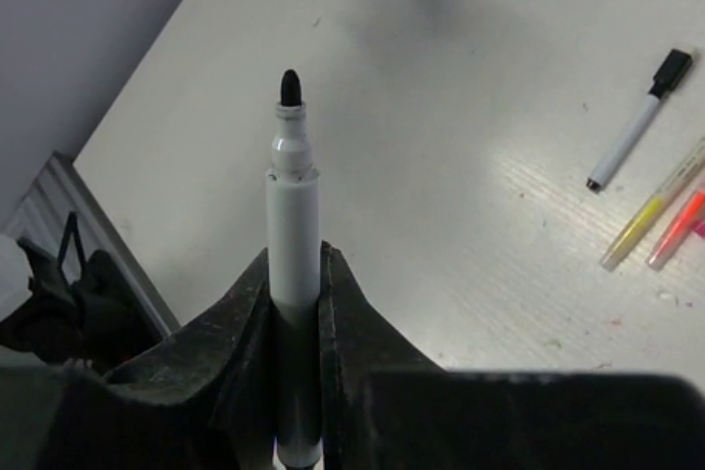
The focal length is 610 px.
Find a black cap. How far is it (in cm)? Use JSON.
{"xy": [676, 65], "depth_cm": 38.8}
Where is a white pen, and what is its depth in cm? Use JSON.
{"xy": [291, 177], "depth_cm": 9.8}
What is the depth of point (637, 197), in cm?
38.7
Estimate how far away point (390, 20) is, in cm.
54.7
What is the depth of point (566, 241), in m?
0.404
